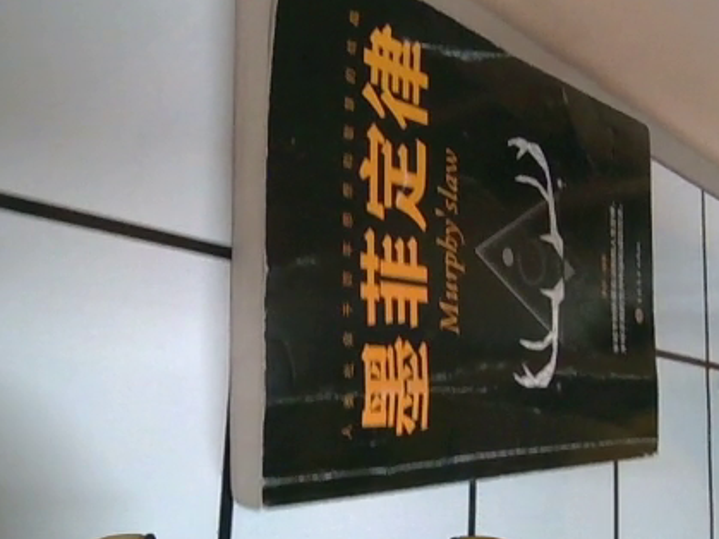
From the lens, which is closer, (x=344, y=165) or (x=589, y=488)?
(x=344, y=165)

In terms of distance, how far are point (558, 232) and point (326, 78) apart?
11.7 cm

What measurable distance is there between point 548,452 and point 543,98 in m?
0.129

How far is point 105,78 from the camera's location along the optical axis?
0.525ft

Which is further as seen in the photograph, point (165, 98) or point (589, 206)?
point (589, 206)

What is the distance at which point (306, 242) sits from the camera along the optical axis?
0.177 metres

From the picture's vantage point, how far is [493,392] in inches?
8.83

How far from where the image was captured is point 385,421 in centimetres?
18.9

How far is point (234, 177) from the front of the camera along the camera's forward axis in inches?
7.13

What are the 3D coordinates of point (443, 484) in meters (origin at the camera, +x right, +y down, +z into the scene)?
(0.028, 0.071, 0.224)

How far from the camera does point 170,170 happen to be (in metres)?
0.169

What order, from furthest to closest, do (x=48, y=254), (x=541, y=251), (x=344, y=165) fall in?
(x=541, y=251)
(x=344, y=165)
(x=48, y=254)

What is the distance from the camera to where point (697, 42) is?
0.311 metres

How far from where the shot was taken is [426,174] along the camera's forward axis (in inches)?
8.39

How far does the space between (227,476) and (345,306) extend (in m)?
0.054

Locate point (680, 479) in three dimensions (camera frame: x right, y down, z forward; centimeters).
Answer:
(15.7, 10.4, 34.2)

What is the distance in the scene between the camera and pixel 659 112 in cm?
35.9

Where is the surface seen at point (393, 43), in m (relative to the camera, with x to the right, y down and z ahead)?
(0.010, -0.066, 0.208)

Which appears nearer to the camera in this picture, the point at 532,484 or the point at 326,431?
the point at 326,431

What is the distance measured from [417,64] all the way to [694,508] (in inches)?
10.72

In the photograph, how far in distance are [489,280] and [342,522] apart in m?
0.092

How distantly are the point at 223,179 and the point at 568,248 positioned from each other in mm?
144

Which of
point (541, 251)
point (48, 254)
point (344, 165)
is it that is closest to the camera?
point (48, 254)
